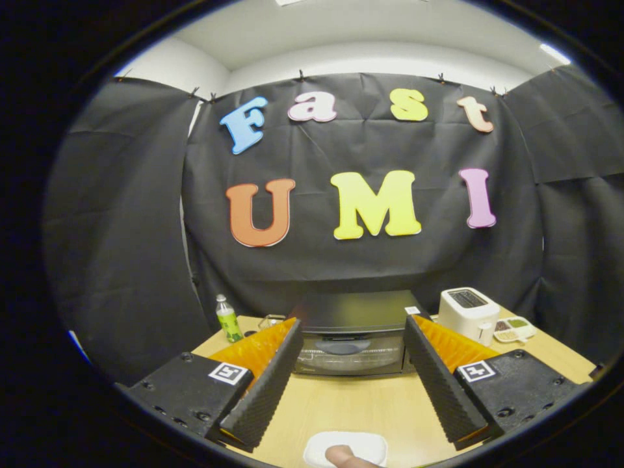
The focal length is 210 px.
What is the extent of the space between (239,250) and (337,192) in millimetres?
495

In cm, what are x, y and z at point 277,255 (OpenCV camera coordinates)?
(-14.0, 9.9, 85.1)

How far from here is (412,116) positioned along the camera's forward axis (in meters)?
0.820

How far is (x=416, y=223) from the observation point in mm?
767

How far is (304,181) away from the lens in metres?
0.878

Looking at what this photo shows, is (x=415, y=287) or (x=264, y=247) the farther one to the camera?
(x=264, y=247)

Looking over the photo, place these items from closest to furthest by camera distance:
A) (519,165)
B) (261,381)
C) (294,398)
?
(261,381) → (294,398) → (519,165)

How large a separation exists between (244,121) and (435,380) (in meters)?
1.251

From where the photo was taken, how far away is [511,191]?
665 millimetres

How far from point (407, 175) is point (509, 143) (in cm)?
69.9

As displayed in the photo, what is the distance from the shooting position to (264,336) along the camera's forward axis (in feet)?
0.383

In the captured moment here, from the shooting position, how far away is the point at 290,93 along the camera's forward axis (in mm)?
924

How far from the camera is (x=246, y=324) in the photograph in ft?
2.489

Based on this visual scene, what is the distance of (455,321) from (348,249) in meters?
0.496

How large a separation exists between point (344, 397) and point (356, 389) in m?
0.039

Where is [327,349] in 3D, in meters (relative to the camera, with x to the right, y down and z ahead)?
(0.020, 0.248, 0.346)

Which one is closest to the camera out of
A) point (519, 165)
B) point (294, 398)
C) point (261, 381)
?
point (261, 381)

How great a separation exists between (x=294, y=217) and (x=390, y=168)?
47.4 cm

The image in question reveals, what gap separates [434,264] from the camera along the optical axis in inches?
28.45

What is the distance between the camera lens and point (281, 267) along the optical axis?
840 millimetres

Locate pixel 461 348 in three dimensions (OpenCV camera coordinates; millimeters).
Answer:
(74, 69, 74)

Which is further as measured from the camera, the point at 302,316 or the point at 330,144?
the point at 330,144

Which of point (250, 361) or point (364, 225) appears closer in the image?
point (250, 361)
